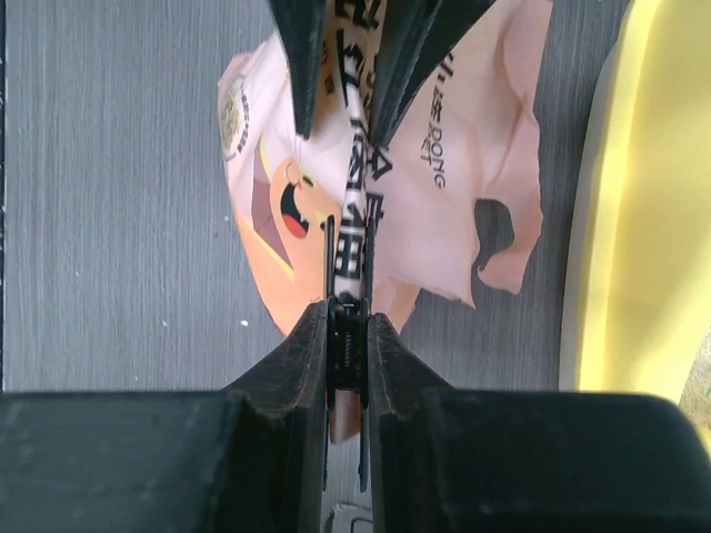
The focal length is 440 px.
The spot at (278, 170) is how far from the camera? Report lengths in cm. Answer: 21.1 centimeters.
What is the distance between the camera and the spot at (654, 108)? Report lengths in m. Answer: 0.225 meters.
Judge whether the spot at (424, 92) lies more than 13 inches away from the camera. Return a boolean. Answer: False
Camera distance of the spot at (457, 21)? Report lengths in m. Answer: 0.119 meters.
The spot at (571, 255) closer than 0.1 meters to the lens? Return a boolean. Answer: False
